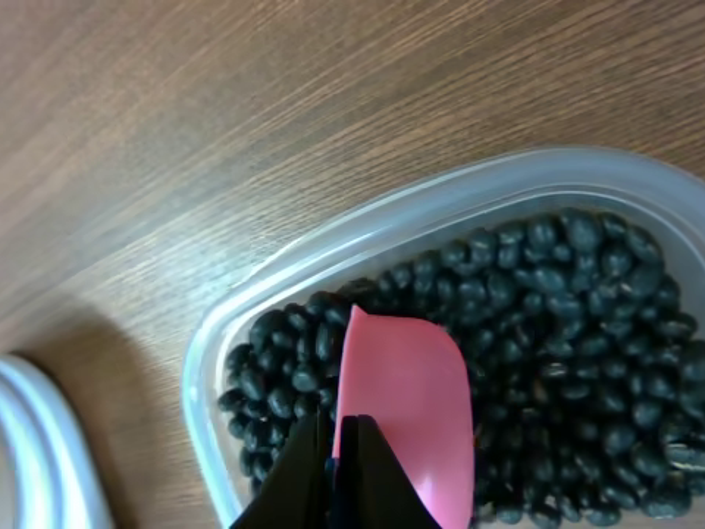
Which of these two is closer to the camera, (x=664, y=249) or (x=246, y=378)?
(x=664, y=249)

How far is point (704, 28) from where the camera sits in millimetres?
147

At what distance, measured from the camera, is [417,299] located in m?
0.16

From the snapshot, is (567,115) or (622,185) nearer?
(622,185)

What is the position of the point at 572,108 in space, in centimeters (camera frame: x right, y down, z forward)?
(7.5, -5.4, 16.5)

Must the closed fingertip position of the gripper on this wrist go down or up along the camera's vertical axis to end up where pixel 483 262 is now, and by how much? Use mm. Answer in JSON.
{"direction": "up", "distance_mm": 35}

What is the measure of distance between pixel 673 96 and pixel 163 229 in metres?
0.23

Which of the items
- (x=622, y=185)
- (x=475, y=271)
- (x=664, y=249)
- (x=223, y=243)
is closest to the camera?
(x=622, y=185)

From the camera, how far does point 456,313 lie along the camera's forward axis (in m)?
0.15

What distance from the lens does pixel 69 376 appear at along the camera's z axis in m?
0.30

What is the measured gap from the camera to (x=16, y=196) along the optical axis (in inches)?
12.10

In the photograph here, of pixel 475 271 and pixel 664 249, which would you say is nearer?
pixel 664 249

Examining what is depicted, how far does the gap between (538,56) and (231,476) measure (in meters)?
0.18

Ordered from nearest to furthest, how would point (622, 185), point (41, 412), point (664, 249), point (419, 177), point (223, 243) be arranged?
1. point (622, 185)
2. point (664, 249)
3. point (419, 177)
4. point (223, 243)
5. point (41, 412)

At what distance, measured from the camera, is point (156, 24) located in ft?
0.79

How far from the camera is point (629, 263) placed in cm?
12.4

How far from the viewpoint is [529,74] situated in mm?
169

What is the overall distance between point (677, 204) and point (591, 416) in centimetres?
7.5

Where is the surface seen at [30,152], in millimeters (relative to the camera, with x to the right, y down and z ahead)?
(-206, -72, 296)

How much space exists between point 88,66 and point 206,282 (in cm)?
14.5

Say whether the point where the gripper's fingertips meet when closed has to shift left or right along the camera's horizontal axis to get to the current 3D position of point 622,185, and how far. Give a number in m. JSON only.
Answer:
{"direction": "right", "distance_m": 0.058}

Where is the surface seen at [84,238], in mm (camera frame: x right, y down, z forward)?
(-162, -16, 282)

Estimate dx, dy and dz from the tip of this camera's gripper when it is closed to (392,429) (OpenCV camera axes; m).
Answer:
(0.012, 0.004, 0.016)

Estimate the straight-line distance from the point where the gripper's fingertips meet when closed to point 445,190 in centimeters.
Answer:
6.1

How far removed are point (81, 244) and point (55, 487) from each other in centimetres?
14.4

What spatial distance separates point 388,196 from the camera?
7.69 inches

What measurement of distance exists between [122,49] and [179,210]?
9.5 centimetres
